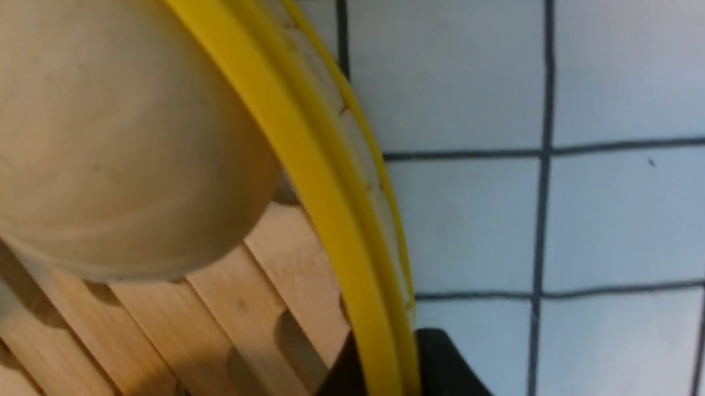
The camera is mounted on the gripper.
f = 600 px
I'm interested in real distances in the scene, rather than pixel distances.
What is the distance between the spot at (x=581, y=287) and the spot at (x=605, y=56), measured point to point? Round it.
0.06 meters
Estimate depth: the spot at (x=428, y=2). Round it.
0.14 meters
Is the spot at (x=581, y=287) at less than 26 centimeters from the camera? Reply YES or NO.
YES
